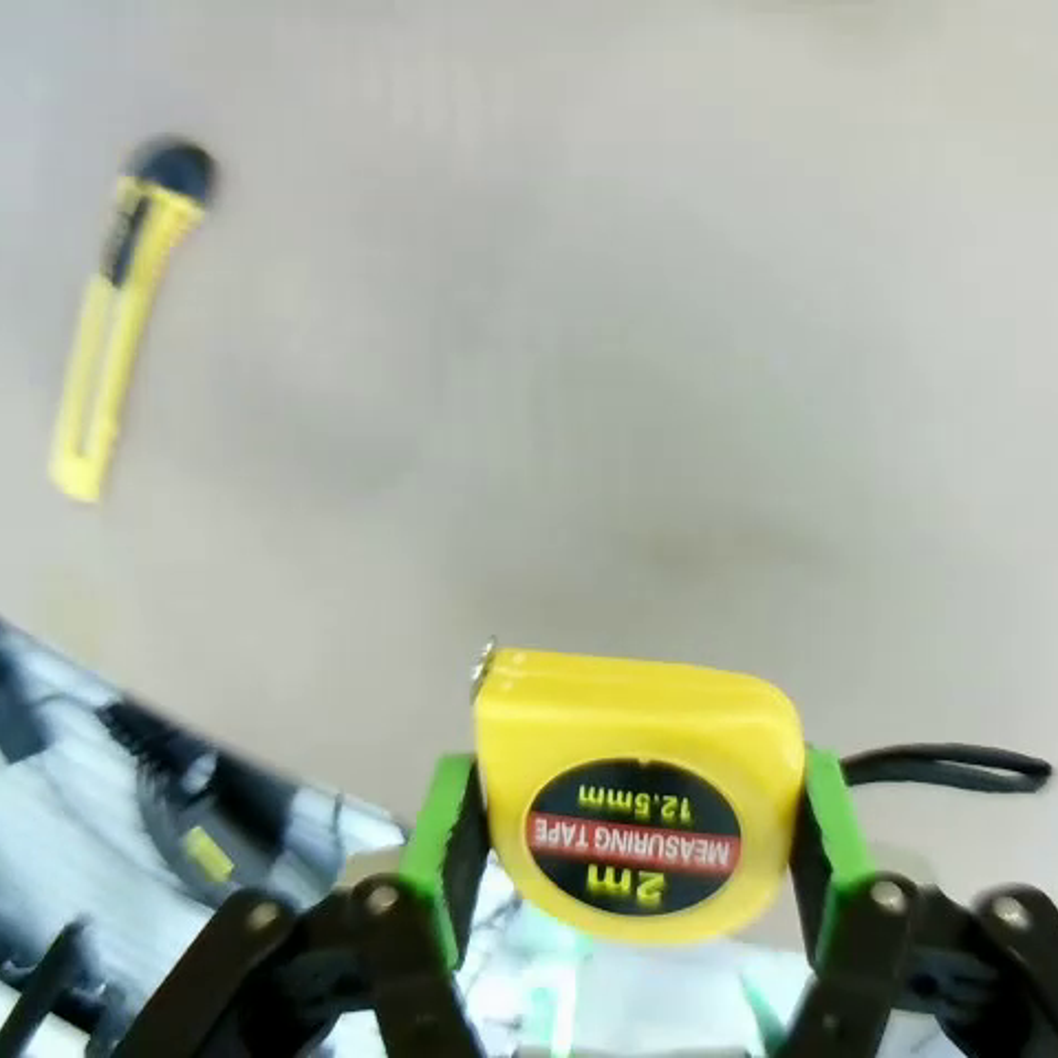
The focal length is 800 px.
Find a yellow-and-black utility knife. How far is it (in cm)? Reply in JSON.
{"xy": [166, 188], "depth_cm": 23.1}
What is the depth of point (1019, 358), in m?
0.265
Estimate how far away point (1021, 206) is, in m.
0.246
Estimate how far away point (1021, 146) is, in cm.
23.9
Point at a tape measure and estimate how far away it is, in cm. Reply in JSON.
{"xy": [640, 781], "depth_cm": 12.8}
